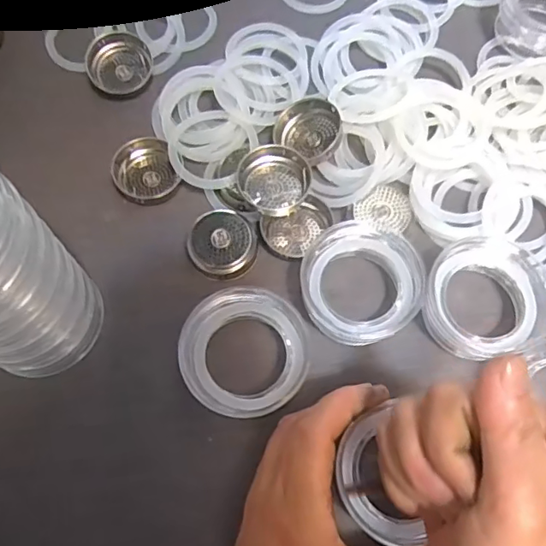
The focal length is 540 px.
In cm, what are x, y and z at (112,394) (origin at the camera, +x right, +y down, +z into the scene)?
(-9.1, 6.9, 30.9)

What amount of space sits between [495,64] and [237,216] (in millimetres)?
226

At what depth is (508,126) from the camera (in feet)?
1.19

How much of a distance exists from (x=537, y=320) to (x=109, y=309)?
0.822ft

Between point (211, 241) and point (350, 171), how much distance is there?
104 millimetres

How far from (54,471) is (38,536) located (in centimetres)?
3.1

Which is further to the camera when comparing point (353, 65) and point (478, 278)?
point (353, 65)

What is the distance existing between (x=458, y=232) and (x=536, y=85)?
124mm

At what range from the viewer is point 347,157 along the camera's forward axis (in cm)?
36.7

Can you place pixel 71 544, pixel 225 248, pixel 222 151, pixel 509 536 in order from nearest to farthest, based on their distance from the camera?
pixel 509 536 < pixel 71 544 < pixel 225 248 < pixel 222 151

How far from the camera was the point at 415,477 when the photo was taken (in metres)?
0.20

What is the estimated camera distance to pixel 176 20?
401mm

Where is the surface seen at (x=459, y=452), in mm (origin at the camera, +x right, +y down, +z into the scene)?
(65, 62, 189)

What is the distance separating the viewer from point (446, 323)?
1.020 feet

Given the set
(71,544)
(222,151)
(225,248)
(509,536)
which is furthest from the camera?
(222,151)

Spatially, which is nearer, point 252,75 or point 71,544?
point 71,544

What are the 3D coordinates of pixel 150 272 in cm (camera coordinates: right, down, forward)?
(-7.8, 0.0, 34.3)

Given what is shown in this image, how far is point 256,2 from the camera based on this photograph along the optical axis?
0.42 m

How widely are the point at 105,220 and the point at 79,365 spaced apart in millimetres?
94

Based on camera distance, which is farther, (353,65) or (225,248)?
(353,65)

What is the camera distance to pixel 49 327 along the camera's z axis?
27.1 centimetres

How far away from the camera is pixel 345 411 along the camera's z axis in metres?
0.24

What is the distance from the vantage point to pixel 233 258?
33.4 cm
